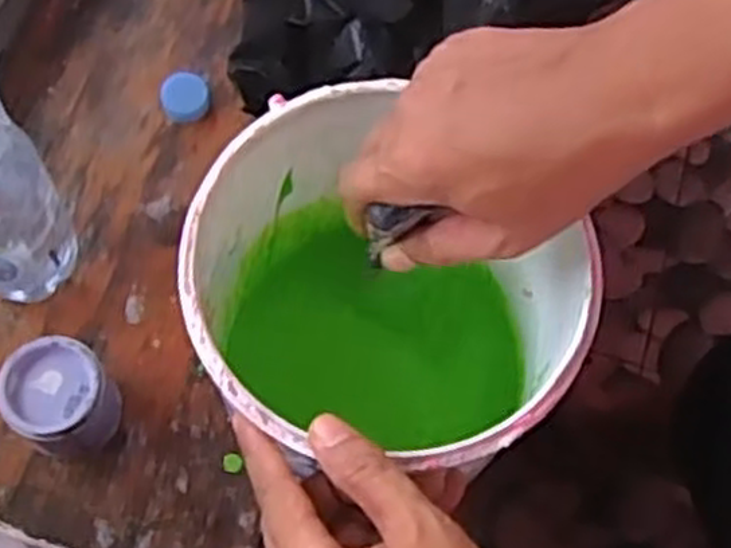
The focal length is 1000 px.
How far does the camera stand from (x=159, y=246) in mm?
639

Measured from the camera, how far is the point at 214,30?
27.20 inches

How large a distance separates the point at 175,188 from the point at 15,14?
188 millimetres

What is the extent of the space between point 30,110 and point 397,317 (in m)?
0.293

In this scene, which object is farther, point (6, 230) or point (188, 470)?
point (188, 470)

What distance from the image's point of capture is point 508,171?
37.4cm

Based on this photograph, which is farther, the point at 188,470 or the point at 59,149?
the point at 59,149

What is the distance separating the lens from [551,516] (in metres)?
1.295

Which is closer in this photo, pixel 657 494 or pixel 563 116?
pixel 563 116

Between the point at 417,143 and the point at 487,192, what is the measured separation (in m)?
0.033

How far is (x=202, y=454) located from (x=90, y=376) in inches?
3.37

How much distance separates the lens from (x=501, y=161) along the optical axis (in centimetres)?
37.4

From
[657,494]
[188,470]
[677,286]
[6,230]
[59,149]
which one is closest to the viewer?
[6,230]

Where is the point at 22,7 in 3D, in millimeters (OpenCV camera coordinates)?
(-243, -189, 702)

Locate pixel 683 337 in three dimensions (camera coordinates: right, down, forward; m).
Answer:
(0.438, 0.088, 1.399)

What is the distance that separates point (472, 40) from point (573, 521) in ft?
3.296

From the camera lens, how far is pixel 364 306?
619 millimetres

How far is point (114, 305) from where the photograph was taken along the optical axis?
0.620m

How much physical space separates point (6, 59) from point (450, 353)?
1.225 feet

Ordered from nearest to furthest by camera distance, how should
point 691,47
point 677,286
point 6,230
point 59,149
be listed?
point 691,47 < point 6,230 < point 59,149 < point 677,286

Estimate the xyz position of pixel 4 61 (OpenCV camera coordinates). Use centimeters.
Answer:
(-25.3, -14.9, 69.4)

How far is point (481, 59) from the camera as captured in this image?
15.36 inches

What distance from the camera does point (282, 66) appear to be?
630 mm
